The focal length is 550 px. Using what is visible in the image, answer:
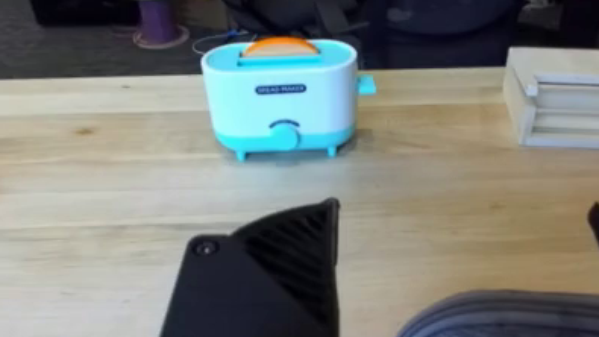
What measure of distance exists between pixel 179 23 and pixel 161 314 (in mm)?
3053

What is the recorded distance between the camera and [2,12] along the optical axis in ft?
11.78

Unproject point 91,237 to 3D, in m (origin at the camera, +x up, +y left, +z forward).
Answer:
(-0.054, 0.162, 0.450)

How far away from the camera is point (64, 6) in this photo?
3330 millimetres

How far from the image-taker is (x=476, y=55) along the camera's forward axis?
4.663 feet

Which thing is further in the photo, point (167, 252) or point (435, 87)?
point (435, 87)

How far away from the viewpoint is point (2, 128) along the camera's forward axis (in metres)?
0.60

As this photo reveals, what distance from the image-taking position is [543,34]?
2324mm

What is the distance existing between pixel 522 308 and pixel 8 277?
35.8cm

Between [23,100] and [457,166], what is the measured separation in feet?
1.59

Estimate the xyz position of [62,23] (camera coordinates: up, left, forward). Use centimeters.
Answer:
(85.9, 139.3, 339.6)

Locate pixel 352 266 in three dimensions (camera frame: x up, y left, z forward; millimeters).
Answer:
(-72, -39, 403)

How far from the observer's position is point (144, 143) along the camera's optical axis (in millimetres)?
561

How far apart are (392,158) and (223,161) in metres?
0.16

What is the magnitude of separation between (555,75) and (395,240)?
23.5 centimetres

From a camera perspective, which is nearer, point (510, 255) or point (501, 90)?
point (510, 255)

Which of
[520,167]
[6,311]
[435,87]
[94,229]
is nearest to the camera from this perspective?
[6,311]

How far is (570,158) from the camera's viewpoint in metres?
0.49

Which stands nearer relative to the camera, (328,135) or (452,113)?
(328,135)

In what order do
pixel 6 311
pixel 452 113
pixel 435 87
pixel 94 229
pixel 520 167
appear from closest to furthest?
pixel 6 311
pixel 94 229
pixel 520 167
pixel 452 113
pixel 435 87

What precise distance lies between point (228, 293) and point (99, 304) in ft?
1.00

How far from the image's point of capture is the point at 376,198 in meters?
0.47

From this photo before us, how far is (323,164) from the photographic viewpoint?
0.51 metres
